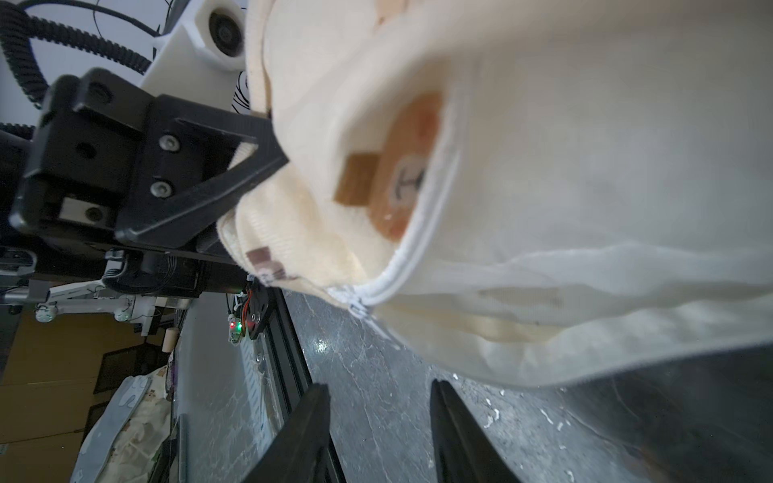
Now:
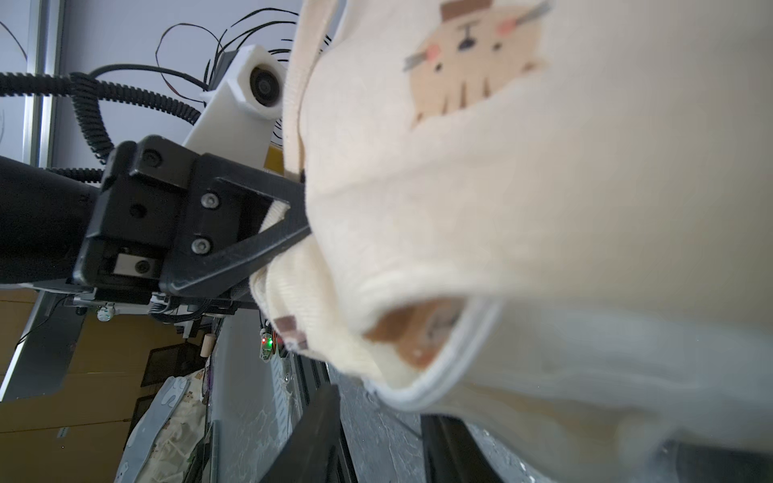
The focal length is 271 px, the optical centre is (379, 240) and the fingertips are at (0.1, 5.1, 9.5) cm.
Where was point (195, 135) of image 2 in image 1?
[148, 82]
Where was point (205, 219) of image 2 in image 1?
[165, 163]
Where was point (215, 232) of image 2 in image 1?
[177, 177]
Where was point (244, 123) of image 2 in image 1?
[204, 72]
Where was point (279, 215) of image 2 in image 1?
[247, 155]
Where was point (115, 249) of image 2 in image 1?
[60, 194]
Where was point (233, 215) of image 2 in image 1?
[195, 163]
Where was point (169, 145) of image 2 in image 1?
[119, 82]
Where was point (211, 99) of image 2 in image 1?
[165, 44]
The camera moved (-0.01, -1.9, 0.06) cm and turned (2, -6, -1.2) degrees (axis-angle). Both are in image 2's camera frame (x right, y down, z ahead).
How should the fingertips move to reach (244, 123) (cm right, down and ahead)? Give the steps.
In image 1: (204, 72)
Lens distortion: small
With the camera's turn undone = (204, 72) rotated by (-2, 6, 1.2) degrees = (248, 91)
Disparity in y = 91 - 123 = -32 px
Pixels from centre = 91 - 240 = -149 px
Depth = (focal length × move down - pixels from centre × move ahead) / disparity = (271 × (-1.9) - (-149) × 0.06) / (-32) = (-514.9 - (-8.94)) / (-32) = -505.96 / (-32) = 15.8 cm
Right of the camera ≈ -7.9 cm
Down from the camera ≈ -6.4 cm
Offset = (right, down, depth) - fingertips = (-7.9, -6.4, 15.8) - (0.1, 5.1, 9.5) = (-8.0, -11.5, 6.3) cm
If I closed now, would that point be between the fingertips? no
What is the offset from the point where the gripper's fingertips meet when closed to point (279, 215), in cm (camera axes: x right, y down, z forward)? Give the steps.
In image 1: (247, 155)
Lens distortion: small, but non-square pixels can throw off triangulation
Depth ≈ 11.9 cm
Right of the camera = (x - centre x) × depth / focal length = (279 - 379) × 11.9 / 271 = -4.4 cm
Down from the camera = (y - centre y) × depth / focal length = (215 - 240) × 11.9 / 271 = -1.1 cm
Offset = (right, down, depth) - fingertips = (-4.4, -1.1, 11.9) - (0.1, 5.1, 9.5) = (-4.5, -6.2, 2.4) cm
If I closed now, would that point be between the fingertips? no
